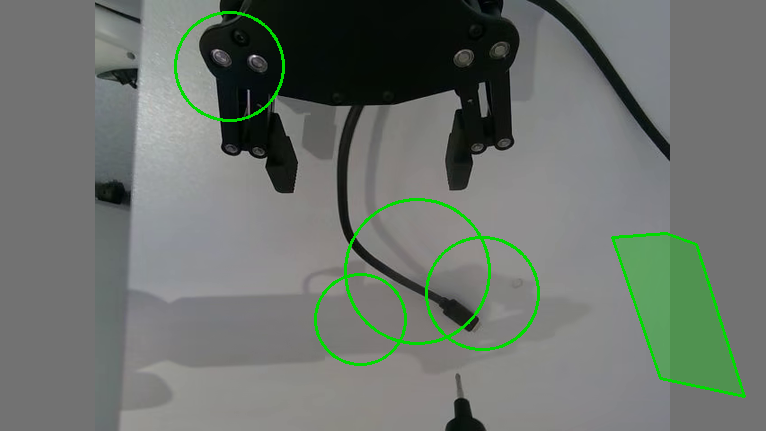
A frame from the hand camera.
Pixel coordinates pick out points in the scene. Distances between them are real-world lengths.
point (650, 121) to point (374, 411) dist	31 cm
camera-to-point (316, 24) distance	9 cm
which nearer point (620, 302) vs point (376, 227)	Point (376, 227)
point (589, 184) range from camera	21 cm
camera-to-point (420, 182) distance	21 cm
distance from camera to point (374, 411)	33 cm
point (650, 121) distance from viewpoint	19 cm
